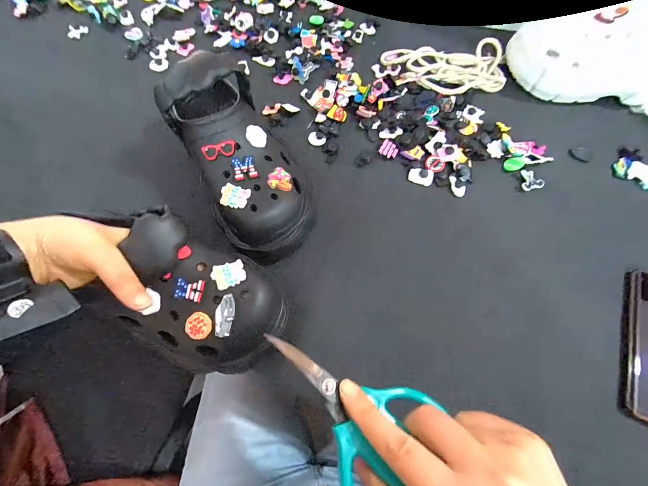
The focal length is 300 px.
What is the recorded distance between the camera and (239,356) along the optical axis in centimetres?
26.5

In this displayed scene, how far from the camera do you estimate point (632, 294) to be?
33.3 centimetres

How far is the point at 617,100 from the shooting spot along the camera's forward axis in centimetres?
45.1

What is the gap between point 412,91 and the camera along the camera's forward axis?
0.46m

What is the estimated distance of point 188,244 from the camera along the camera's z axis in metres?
0.26

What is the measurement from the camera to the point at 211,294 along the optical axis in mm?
259

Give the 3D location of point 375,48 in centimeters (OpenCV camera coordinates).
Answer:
(8.7, -32.5, 50.1)

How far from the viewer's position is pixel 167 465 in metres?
0.56

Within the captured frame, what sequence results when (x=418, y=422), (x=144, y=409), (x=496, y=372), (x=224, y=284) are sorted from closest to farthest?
1. (x=418, y=422)
2. (x=224, y=284)
3. (x=496, y=372)
4. (x=144, y=409)

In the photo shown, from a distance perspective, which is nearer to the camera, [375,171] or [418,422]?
[418,422]

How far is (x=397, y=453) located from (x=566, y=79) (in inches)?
21.04

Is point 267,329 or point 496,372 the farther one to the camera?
point 496,372

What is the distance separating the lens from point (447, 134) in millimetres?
427

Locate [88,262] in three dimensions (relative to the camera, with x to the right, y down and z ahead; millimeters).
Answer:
(-172, 14, 220)

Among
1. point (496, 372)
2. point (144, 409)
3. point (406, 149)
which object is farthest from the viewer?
point (144, 409)

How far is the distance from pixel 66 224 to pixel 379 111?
0.39 meters

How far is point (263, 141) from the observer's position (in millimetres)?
321

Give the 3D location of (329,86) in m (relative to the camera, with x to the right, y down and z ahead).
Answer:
(0.008, -0.228, 0.438)

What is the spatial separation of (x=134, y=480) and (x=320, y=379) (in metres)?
0.60

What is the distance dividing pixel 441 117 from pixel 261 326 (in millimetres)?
379

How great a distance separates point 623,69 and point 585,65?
53 mm

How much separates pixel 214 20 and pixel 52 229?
0.44m
